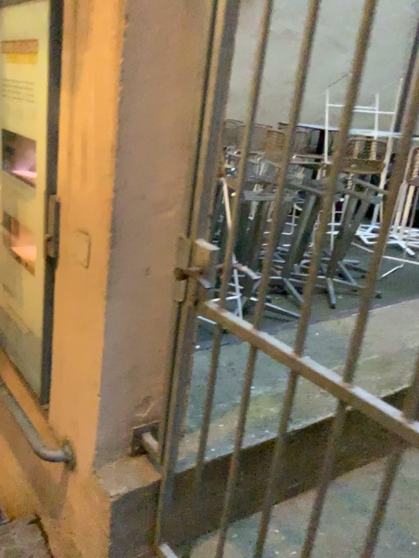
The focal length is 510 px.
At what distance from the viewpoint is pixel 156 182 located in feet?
4.44

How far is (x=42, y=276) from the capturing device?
5.45 feet

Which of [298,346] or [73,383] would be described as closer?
[73,383]

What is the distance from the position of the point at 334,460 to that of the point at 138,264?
1.24 m

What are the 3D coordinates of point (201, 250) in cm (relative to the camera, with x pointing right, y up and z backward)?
(-2, 7, -126)

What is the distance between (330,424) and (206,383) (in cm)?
85

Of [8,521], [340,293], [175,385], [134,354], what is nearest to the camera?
[175,385]

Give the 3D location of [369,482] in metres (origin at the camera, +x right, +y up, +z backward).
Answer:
(0.66, -0.84, -2.13)

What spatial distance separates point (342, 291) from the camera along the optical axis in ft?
11.3

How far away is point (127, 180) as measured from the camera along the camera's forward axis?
1.30 meters

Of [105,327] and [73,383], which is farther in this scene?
[73,383]

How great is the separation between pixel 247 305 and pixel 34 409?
4.40 feet

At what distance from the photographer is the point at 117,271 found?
1382 millimetres

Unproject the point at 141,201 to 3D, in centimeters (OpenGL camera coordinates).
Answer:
(-18, 20, -135)

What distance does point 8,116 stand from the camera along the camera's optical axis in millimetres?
1742

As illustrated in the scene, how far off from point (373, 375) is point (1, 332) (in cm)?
162

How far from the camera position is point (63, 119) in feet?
4.72

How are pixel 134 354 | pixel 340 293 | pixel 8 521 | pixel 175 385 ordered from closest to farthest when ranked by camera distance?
pixel 175 385, pixel 134 354, pixel 8 521, pixel 340 293

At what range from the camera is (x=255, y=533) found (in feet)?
5.78

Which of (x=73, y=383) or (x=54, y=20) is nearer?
(x=54, y=20)

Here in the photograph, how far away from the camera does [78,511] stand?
5.28 ft

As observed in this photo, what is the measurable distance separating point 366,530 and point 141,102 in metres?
1.65

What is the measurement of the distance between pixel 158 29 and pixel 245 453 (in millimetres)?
1353
